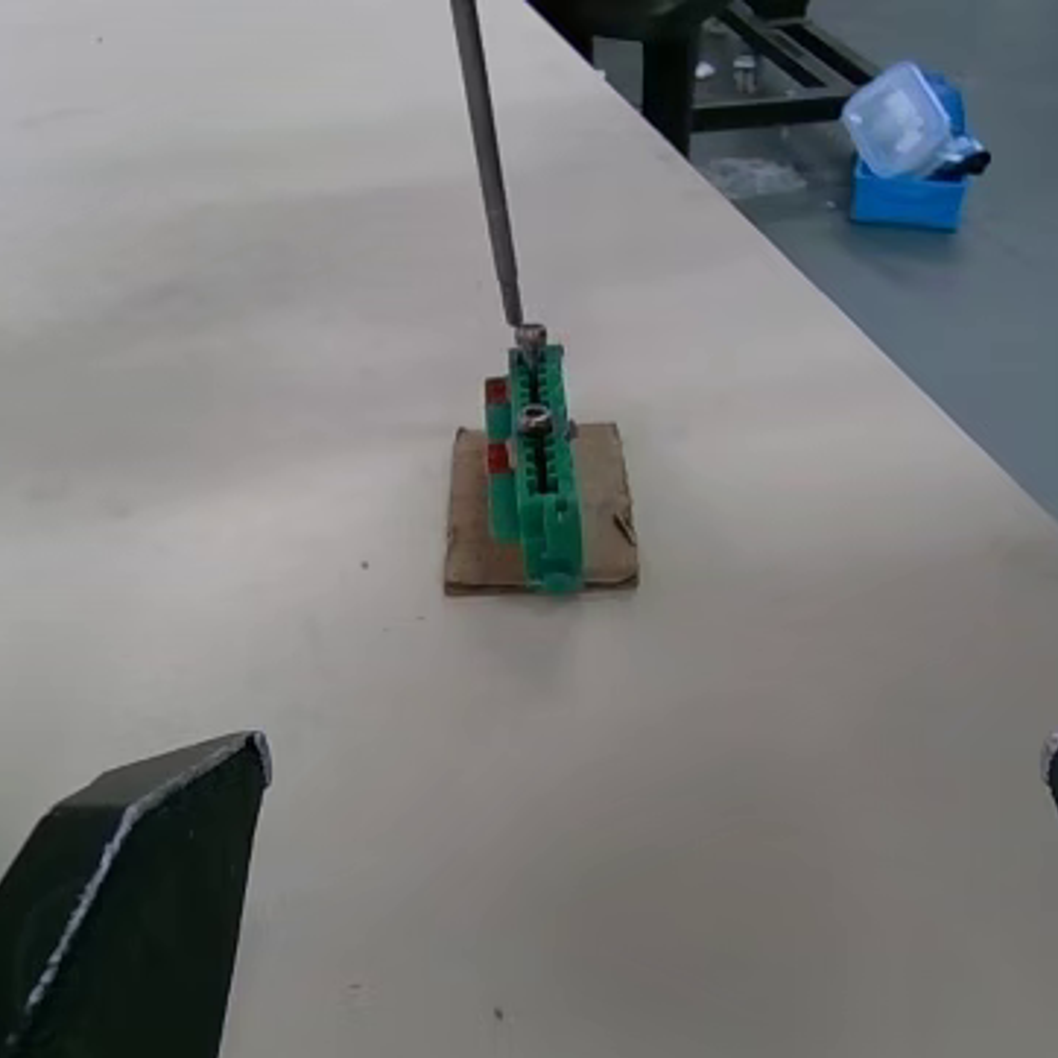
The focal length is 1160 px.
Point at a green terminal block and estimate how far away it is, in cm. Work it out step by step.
Position in the image: (533, 504)
Opposite edges: (486, 473), (574, 468)
Apparent size = √((574 − 486)² + (473 − 468)²) = 88 px
Real size ≈ 1.3 cm
Depth = focal length × real size ÷ apparent size = 1160 × 1.3 ÷ 88 = 17.1 cm
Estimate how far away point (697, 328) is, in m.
0.22
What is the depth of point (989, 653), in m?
0.15
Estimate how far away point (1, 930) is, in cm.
6.7
